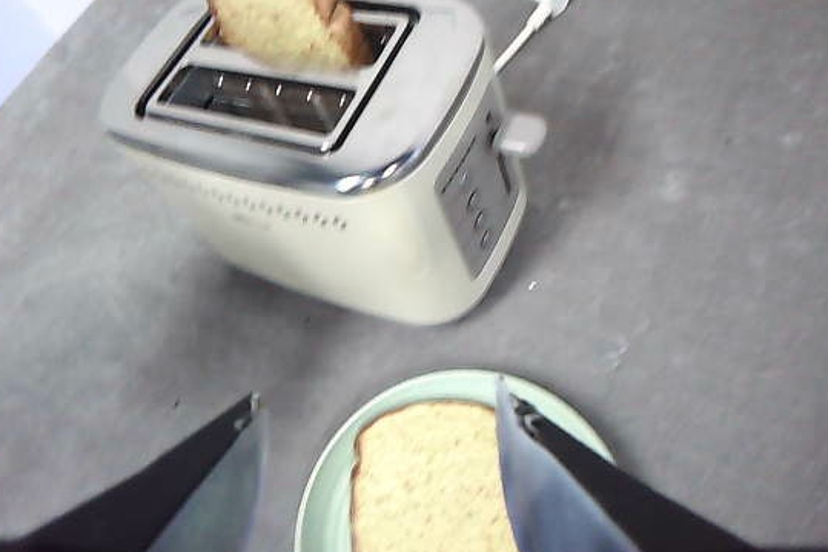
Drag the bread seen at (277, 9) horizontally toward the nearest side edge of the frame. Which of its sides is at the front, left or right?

left

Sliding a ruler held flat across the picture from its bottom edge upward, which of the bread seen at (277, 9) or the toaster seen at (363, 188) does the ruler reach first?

the toaster

